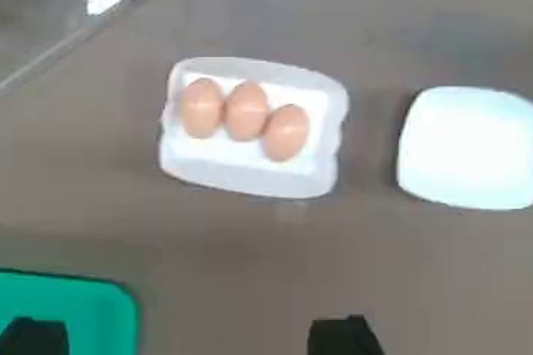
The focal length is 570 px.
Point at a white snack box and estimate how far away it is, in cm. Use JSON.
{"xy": [476, 149], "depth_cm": 55.9}
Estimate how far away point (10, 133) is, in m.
0.567
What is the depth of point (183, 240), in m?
0.593
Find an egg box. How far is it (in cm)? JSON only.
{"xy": [254, 127], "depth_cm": 54.3}
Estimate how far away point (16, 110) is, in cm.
56.3
